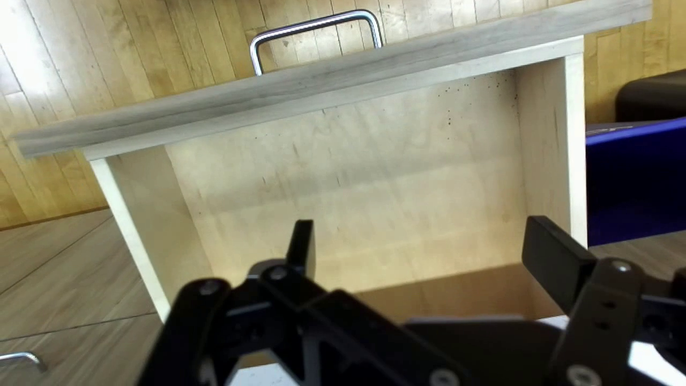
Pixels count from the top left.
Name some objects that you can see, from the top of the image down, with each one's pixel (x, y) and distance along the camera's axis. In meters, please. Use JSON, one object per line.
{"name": "dark brown object", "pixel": [661, 97], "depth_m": 0.910}
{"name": "open wooden drawer", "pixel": [419, 166], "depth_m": 0.387}

